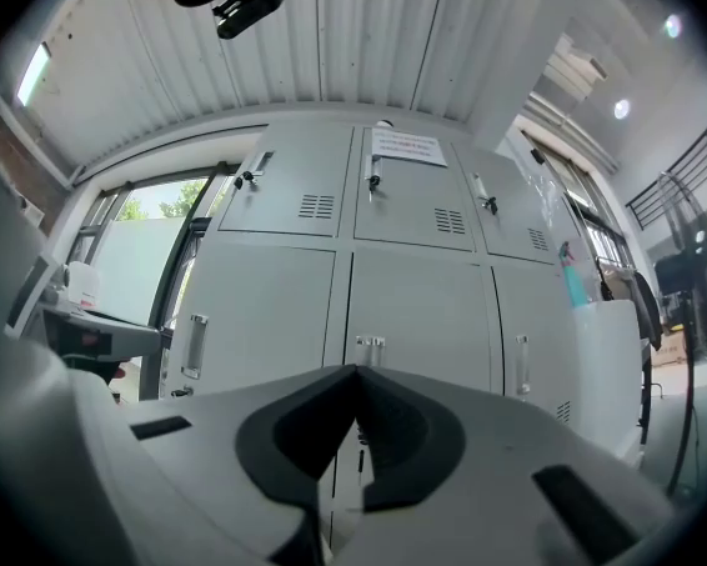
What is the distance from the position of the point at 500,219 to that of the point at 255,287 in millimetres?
579

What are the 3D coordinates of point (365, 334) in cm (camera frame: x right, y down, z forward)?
(1.9, 8.1, 29.2)

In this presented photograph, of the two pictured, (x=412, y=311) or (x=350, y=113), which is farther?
(x=350, y=113)

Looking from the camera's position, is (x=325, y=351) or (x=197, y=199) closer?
(x=325, y=351)

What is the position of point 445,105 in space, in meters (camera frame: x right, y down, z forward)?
(0.736, -1.407, 1.043)

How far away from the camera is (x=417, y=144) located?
0.464 m

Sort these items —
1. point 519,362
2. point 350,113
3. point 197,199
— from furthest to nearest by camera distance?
point 197,199 → point 350,113 → point 519,362

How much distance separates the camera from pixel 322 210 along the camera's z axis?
0.369m

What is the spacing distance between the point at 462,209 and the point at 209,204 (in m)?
1.773

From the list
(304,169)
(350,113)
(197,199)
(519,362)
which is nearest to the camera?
(519,362)

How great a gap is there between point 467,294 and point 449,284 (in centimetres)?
4.3

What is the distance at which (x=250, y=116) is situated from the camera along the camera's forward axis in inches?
41.53

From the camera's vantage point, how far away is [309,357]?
279mm

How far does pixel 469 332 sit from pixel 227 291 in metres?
0.436

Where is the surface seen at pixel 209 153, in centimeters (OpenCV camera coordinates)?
(-131.3, -114.9, 122.5)

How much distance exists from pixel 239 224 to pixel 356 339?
0.330 meters

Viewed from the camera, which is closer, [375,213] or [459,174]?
[375,213]

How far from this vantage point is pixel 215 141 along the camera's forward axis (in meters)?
1.130

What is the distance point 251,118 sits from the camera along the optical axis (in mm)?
1067

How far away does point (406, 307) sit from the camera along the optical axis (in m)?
0.309

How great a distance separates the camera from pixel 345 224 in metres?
0.360

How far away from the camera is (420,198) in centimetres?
39.2

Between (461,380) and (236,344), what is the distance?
37.7 centimetres
